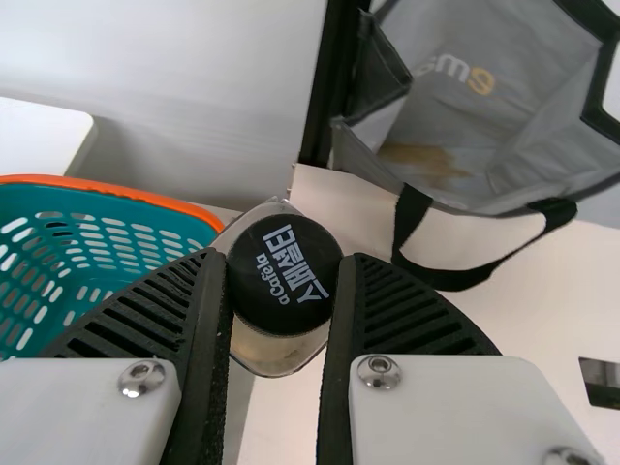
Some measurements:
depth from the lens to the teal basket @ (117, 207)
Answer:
about 16.3 in
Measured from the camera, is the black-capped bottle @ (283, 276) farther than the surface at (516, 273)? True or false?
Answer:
false
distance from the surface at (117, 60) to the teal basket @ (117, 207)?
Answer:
about 13.2 in
